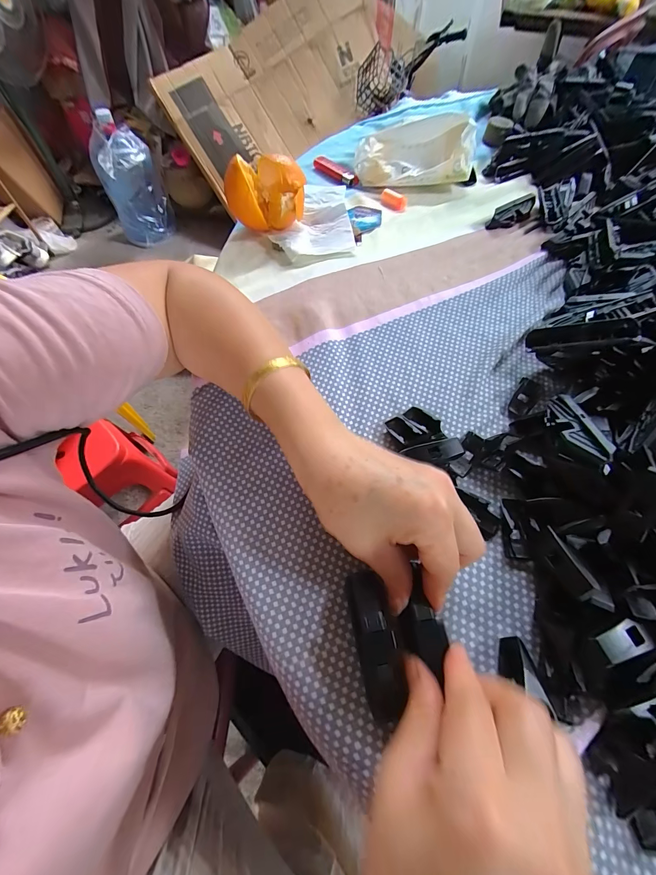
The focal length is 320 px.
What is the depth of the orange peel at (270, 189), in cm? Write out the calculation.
Opposite edges: (224, 194), (304, 194)
Real size ~ 9.2 cm
Size in the image = 304 - 224 = 80 px
Depth = focal length * real size / size in the image = 320 * 9.2 / 80 = 36.8 cm
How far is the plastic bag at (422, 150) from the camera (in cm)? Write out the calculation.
Opposite edges: (354, 156), (475, 146)
Real size ~ 16.1 cm
Size in the image = sqrt((475 - 354)**2 + (156 - 146)**2) = 121 px
Depth = focal length * real size / size in the image = 320 * 16.1 / 121 = 42.6 cm
